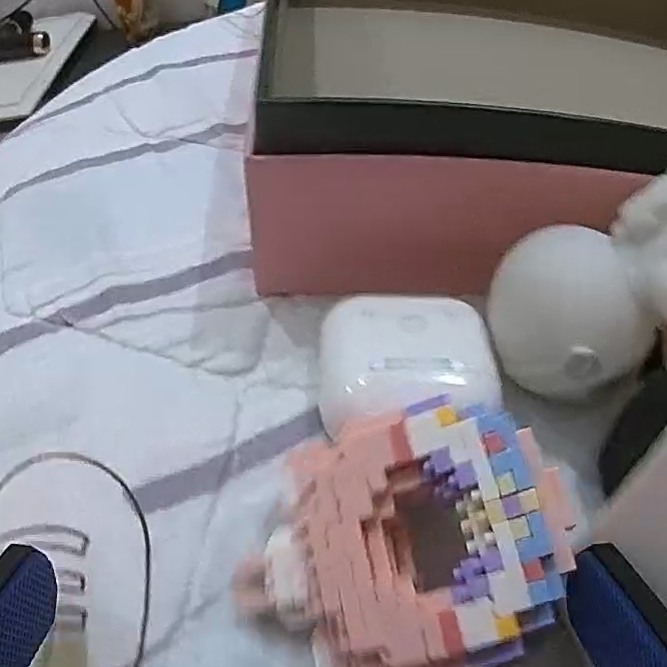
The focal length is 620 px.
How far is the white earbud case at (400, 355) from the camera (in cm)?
14.5
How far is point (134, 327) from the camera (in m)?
0.161
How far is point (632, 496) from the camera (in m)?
0.101
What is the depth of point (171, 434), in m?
0.142
